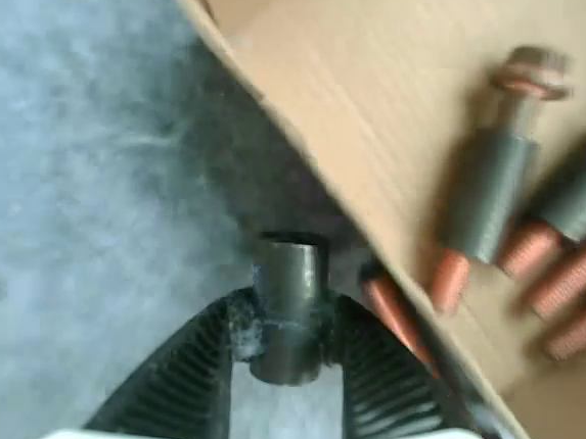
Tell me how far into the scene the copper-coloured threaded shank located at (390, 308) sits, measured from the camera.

About 0.132 metres

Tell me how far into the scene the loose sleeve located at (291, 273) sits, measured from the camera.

About 0.104 metres

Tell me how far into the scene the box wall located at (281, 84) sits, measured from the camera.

About 0.123 metres

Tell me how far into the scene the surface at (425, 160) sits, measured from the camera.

About 0.129 metres

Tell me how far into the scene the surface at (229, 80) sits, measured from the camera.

About 0.125 metres

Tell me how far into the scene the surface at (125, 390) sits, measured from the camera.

About 0.086 metres

